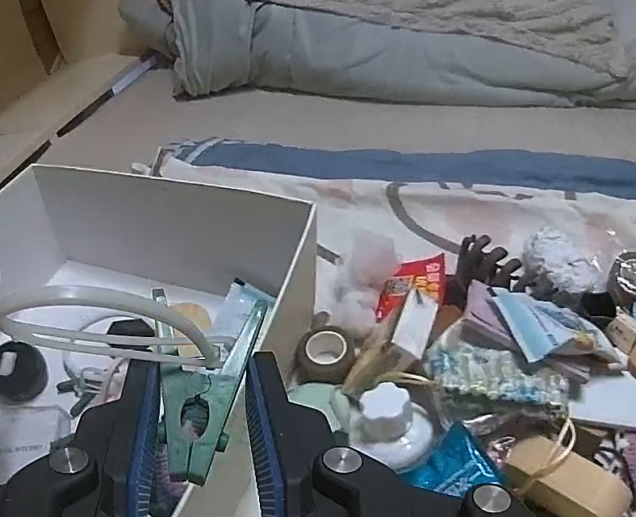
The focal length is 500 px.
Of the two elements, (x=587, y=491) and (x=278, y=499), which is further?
(x=587, y=491)

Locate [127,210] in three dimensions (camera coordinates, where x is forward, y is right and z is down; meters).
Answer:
(0.389, -0.157, -0.039)

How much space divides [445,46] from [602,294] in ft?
1.568

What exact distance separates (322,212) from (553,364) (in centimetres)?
28.0

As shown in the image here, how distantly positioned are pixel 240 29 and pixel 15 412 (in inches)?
24.30

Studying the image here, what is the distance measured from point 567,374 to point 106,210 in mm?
374

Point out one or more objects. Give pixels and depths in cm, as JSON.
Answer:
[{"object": "green clip", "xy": [200, 411], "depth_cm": 11.3}]

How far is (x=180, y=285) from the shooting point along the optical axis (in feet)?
1.412

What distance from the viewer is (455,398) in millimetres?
262

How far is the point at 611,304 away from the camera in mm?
320

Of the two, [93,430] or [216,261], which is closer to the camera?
[93,430]

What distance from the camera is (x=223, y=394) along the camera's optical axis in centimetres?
11.4

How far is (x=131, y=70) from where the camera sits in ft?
2.825

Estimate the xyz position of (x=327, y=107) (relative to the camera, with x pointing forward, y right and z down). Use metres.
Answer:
(0.706, 0.019, -0.218)

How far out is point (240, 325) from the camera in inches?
14.44

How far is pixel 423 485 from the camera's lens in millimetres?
264

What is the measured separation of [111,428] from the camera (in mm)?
83

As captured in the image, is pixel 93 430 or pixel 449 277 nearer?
pixel 93 430
